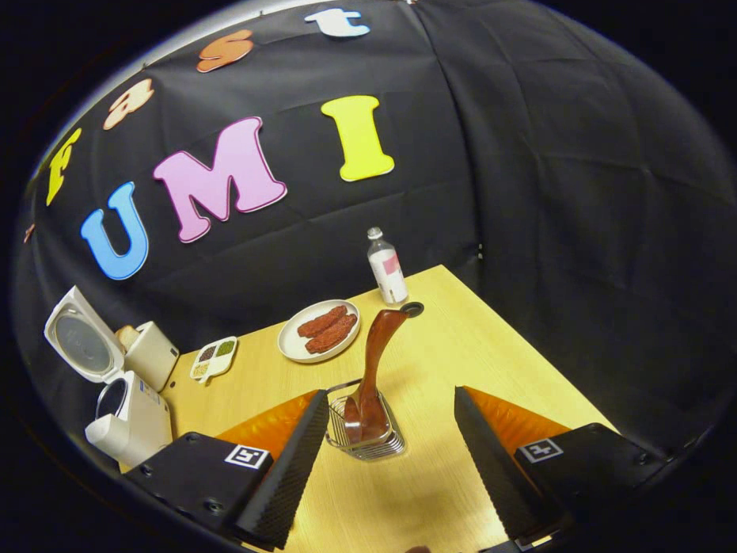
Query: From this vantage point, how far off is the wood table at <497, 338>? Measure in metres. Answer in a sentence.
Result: The distance from the camera to the wood table at <497, 338> is 0.373 metres.
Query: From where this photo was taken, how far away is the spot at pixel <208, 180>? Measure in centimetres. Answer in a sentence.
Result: The range from the camera to the spot at pixel <208, 180> is 55.0 centimetres.
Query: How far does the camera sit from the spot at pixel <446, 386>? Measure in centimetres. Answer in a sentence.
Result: In this image, the depth of the spot at pixel <446, 386> is roughly 32.7 centimetres.
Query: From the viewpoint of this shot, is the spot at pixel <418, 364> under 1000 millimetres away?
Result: yes
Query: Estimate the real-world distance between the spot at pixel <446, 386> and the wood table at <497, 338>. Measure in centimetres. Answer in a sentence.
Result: The real-world distance between the spot at pixel <446, 386> and the wood table at <497, 338> is approximately 12.8 centimetres.
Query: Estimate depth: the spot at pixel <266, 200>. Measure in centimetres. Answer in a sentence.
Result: The range from the camera to the spot at pixel <266, 200> is 62.2 centimetres.
